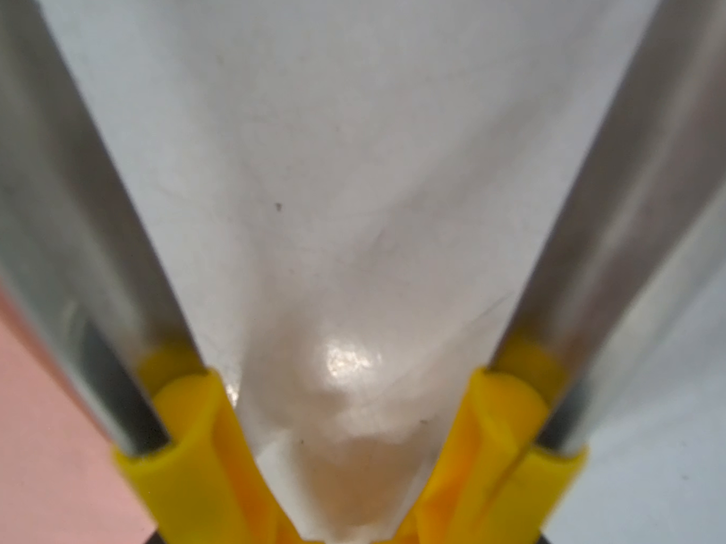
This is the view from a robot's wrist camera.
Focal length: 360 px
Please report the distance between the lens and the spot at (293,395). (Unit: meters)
0.084 m
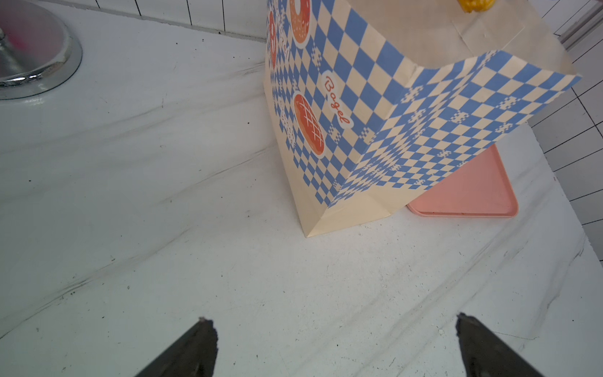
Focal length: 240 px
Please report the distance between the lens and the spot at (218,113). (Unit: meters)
0.394 m
